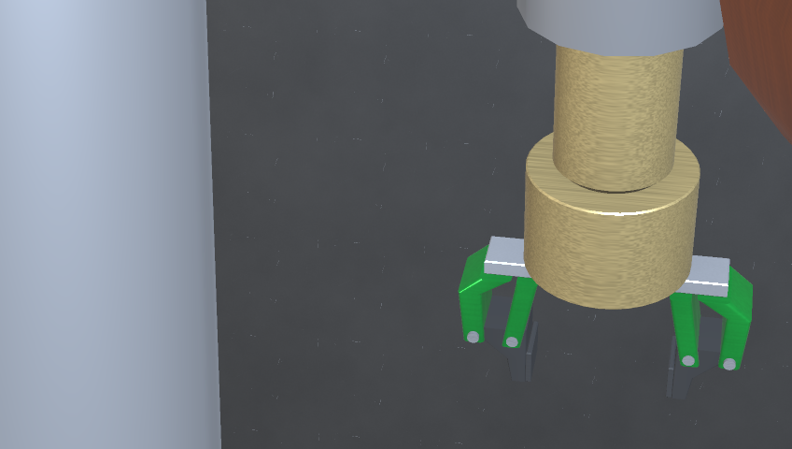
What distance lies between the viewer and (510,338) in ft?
2.026

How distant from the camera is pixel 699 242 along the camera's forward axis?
0.896 meters

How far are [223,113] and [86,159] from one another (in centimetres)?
61.6

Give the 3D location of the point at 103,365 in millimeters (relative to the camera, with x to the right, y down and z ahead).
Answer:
(-55, 26, 305)

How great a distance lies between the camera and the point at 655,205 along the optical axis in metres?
0.560

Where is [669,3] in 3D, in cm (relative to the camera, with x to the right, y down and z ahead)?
(8.5, -6.9, 50.8)

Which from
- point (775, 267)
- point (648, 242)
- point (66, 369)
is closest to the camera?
point (66, 369)

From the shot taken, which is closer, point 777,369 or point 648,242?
point 648,242

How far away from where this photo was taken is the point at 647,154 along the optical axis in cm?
55.6

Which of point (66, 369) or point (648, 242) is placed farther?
point (648, 242)

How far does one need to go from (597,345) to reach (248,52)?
25.5cm

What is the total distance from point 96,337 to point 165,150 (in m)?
0.037

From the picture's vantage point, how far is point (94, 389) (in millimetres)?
305

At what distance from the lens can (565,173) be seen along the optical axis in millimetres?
569

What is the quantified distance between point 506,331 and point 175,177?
1.068 ft

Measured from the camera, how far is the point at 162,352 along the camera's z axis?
12.32 inches

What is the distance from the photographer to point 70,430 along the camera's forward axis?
1.003 feet

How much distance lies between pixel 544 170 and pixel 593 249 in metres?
0.035

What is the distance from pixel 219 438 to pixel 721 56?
57.2 centimetres

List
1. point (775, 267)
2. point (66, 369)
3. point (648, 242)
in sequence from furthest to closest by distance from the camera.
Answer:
point (775, 267), point (648, 242), point (66, 369)

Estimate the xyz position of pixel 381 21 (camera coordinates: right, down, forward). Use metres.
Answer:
(-0.008, -0.109, 0.876)

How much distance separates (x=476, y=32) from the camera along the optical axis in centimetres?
87.2

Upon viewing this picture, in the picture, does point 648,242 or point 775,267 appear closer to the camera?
point 648,242
